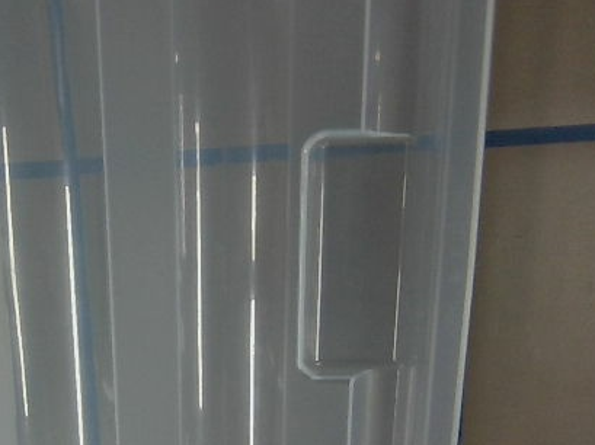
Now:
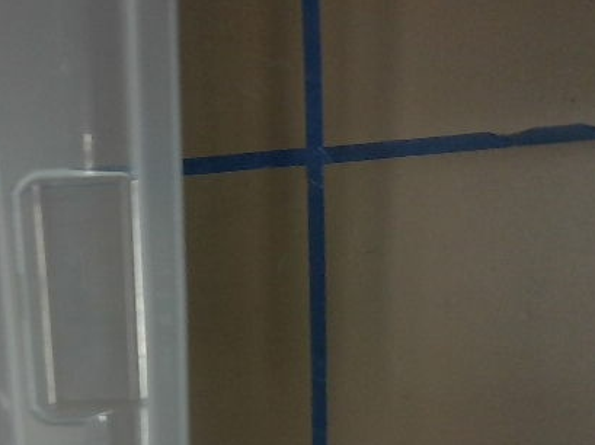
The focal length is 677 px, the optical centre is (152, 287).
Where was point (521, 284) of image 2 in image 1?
out of view
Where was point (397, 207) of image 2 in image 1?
[545, 193]
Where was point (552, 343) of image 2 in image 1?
out of view
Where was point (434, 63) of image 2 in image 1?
[589, 52]
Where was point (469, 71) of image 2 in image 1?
out of view
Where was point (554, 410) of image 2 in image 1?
out of view
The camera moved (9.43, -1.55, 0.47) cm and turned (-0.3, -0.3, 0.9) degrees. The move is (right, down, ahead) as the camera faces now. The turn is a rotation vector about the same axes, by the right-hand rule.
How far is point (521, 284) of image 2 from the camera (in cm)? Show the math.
In image 1: out of view, so can't triangulate
Depth by eye ≈ 41.8 cm
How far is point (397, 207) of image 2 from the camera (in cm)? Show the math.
In image 1: (545, 193)
Lens distortion: small
With the camera's turn undone = (545, 193) rotated by (0.3, 0.3, -0.9) degrees = (548, 183)
Parallax in x = 548 - 397 = 151 px
Pixels from centre = 548 - 152 = 396 px
Depth = (focal length * move right - pixels from centre * move ahead) / parallax = (677 * 9.43 - 396 * 0.47) / 151 = (6384.11 - 186.12) / 151 = 6197.99 / 151 = 41.0 cm
